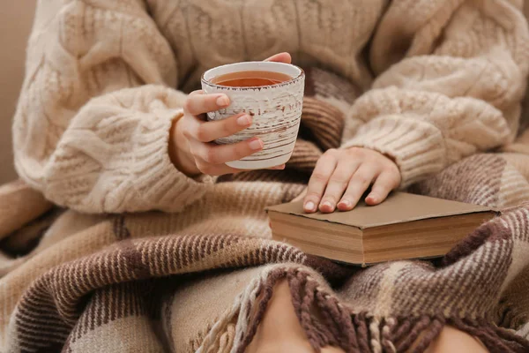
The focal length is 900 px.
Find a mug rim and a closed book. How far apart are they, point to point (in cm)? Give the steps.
Mug rim: at (252, 86), depth: about 73.9 cm
Closed book: at (379, 228), depth: about 79.3 cm
Difference in the image plane: about 16.3 cm
Depth difference = 79.3 - 73.9 = 5.4 cm
Distance = sqrt(difference in the image plane^2 + depth difference^2) = sqrt(16.3^2 + 5.4^2) = 17.2 cm
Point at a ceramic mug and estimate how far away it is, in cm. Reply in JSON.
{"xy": [263, 111], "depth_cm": 74.1}
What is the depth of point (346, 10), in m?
1.133
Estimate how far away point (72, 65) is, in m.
1.062
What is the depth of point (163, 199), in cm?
94.3
